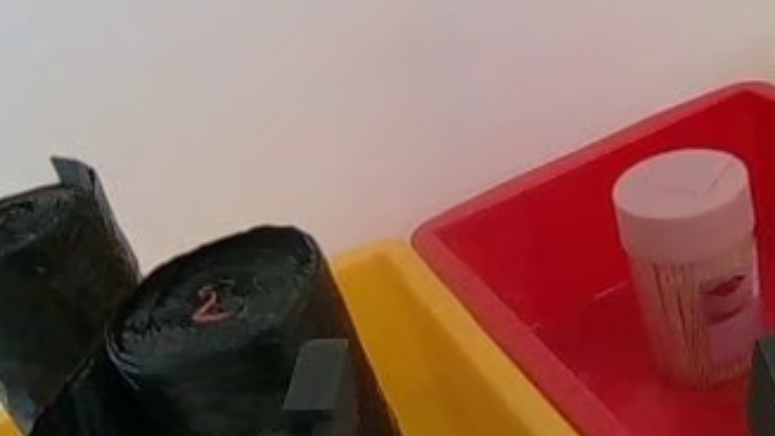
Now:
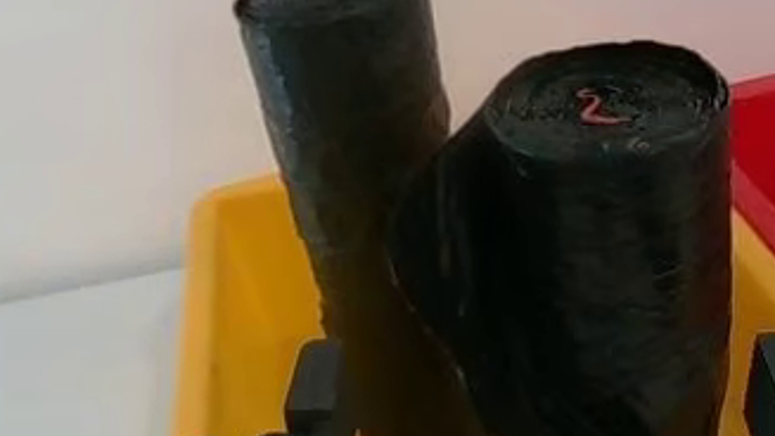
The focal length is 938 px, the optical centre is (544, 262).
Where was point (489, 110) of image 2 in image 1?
[109, 334]
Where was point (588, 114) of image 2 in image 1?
[201, 314]
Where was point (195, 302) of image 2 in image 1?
out of view
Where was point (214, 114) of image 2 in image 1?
out of view
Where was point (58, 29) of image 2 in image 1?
out of view
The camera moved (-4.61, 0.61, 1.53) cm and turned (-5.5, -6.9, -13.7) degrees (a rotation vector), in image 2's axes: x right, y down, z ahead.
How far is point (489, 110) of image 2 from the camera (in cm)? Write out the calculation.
Match in image 1: (109, 334)
Lens distortion: small
Corrected for the turn = (109, 334) rotated by (5.5, 6.9, 13.7) degrees = (244, 156)
Shift in x = 244 - 489 = -245 px
Pixels from centre = 244 - 544 = -300 px
Depth = (focal length * move right - pixels from centre * move ahead) / shift = (938 * (-4.61) - (-300) * 1.53) / (-245) = (-4324.18 - (-459)) / (-245) = -3865.18 / (-245) = 15.8 cm
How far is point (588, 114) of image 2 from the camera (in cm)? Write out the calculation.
Match in image 1: (201, 314)
Lens distortion: small
Corrected for the turn = (201, 314) rotated by (5.5, 6.9, 13.7) degrees = (331, 157)
Shift in x = 331 - 588 = -257 px
Pixels from centre = 331 - 544 = -213 px
Depth = (focal length * move right - pixels from centre * move ahead) / shift = (938 * (-4.61) - (-213) * 1.53) / (-257) = (-4324.18 - (-325.89)) / (-257) = -3998.29 / (-257) = 15.6 cm
